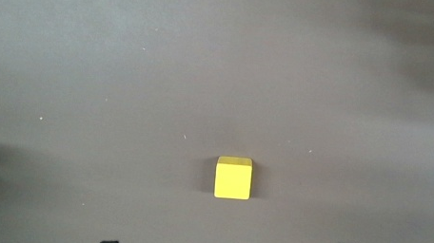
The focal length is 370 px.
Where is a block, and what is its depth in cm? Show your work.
Position in the image: (233, 177)
Opposite edges: (231, 199), (235, 156)
Size in the image = √((235 − 231)² + (199 − 156)²) = 43 px
True size ≈ 6.2 cm
Distance = focal length × true size ÷ size in the image = 370 × 6.2 ÷ 43 = 53.3 cm
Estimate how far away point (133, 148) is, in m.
0.563
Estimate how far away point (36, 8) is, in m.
0.537
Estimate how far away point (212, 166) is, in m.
0.566
